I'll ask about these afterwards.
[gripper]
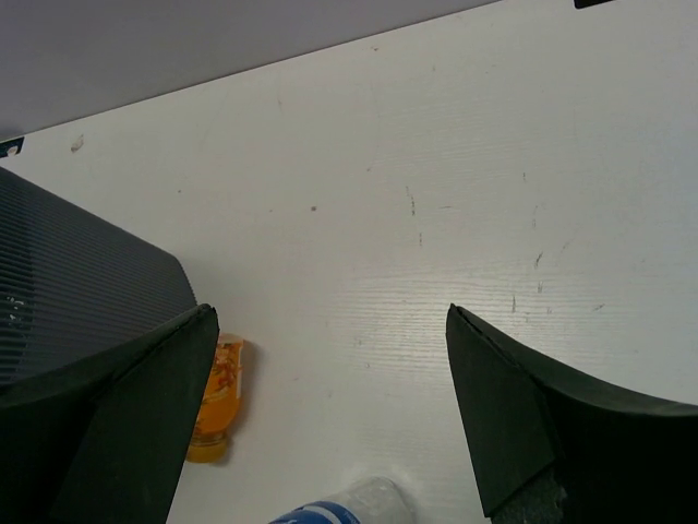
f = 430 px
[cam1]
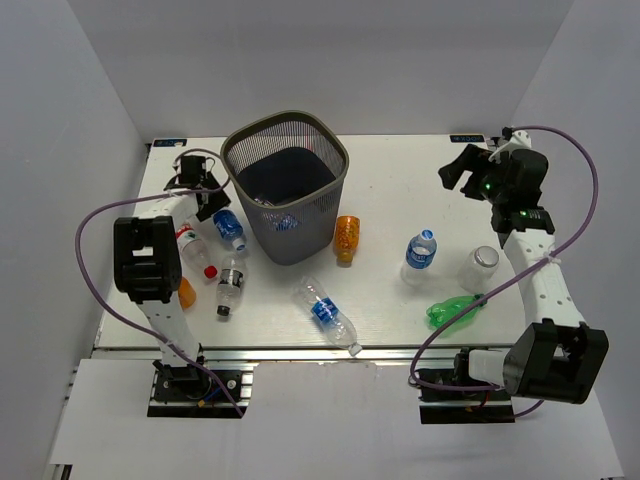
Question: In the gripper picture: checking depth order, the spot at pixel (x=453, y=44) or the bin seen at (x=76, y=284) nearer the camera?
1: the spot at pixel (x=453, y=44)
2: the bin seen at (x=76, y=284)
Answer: 2

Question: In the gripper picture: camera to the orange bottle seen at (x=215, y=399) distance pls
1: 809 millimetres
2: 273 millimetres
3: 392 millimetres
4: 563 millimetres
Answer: 3

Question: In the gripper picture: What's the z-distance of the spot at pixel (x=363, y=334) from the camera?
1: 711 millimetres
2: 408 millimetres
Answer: 2

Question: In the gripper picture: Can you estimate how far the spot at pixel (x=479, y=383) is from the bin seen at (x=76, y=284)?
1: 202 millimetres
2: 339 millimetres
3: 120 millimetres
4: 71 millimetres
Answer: 2

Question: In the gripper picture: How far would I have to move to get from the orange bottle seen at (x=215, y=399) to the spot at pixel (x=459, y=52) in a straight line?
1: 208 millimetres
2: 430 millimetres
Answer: 2

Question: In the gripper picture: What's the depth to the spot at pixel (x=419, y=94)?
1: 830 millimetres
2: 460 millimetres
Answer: 2

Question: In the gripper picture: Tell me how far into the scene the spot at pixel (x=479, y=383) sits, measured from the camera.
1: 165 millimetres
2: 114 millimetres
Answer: 2

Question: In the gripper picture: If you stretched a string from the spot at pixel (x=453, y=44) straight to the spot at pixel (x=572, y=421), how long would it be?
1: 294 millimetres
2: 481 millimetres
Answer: 2

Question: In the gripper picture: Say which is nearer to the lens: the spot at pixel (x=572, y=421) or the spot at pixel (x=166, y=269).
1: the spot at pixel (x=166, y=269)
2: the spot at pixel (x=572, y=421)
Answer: 2

